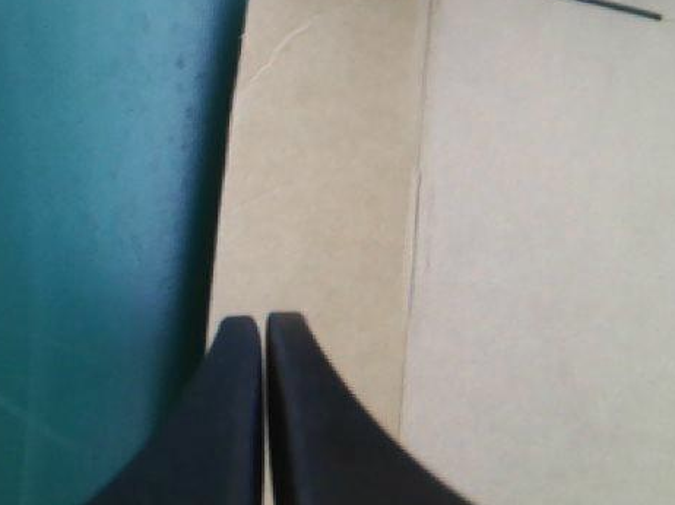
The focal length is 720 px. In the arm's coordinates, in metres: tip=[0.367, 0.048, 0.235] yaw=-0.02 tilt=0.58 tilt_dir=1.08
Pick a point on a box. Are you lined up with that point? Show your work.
Box: at (523, 229)
Going straight down, the gripper lands at: (143, 328)
Gap right in the image ≈ 0.170 m
Gap up in the image ≈ 0.035 m
Image right, in the arm's axes = (cos(yaw), sin(yaw)) = (cos(-0.02), sin(-0.02)) = (1.000, -0.020)
Image up, in the arm's axes = (-sin(yaw), cos(yaw)) = (0.020, 1.000)
Move = gap right × image right + gap up × image up = 0.170 × (1.000, -0.020) + 0.035 × (0.020, 1.000) = (0.171, 0.032) m
Goal = tip + move = (0.367, 0.048) + (0.171, 0.032) = (0.538, 0.080) m
Distance to move = √(0.171² + 0.032²) = 0.174 m
Lined up (within 0.02 m)? 0.174 ≥ 0.02, so no
